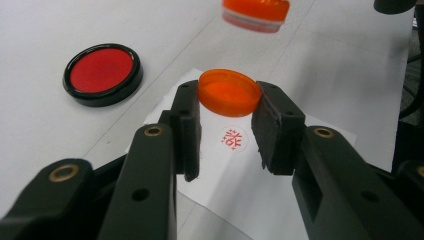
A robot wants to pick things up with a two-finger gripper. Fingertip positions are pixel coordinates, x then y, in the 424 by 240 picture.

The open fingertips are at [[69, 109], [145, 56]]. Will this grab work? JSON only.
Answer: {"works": true}

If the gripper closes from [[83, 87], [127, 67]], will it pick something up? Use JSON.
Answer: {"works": false, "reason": "too_narrow"}

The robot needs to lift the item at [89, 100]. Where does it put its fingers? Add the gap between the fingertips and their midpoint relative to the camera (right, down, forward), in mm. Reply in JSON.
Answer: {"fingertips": [[57, 100], [149, 56]], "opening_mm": 90, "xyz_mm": [-99, -40, 203]}

